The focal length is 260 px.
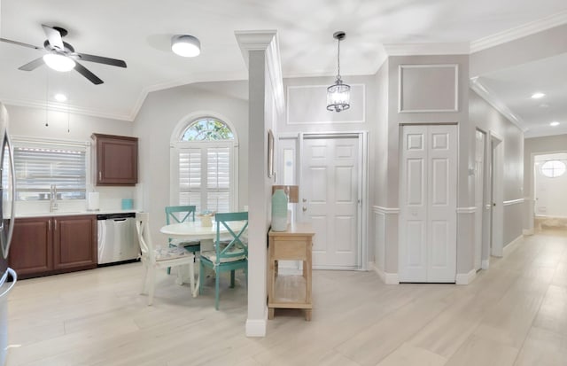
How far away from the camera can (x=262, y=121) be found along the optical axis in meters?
2.19

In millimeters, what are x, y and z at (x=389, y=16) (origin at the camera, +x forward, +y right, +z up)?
(2588, 1052, 1656)

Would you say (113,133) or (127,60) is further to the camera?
(113,133)

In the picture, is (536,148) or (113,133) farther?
(536,148)

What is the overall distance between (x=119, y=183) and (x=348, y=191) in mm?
3810

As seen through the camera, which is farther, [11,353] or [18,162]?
[18,162]

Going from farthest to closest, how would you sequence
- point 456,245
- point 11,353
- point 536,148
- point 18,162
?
point 536,148 → point 18,162 → point 456,245 → point 11,353

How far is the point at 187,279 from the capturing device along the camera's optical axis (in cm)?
332

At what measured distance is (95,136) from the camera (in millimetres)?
4281

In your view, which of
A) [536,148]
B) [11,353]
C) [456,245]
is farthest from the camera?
[536,148]

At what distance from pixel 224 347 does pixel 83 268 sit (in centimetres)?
313

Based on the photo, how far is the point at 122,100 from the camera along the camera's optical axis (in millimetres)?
4480

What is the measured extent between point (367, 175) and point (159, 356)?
3.13 meters

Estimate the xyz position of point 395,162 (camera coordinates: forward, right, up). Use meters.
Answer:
(3.30, 1.42, 0.26)

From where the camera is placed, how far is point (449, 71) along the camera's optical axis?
3236 millimetres

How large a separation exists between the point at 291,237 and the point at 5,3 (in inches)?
131

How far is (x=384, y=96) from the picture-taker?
345 cm

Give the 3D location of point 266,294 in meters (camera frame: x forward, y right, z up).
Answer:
(2.44, -0.16, -1.05)

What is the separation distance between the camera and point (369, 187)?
375cm

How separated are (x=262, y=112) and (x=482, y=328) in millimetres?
2664

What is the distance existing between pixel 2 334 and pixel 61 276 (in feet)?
7.72

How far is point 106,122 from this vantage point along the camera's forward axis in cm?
466

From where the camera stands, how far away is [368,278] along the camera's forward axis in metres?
3.46
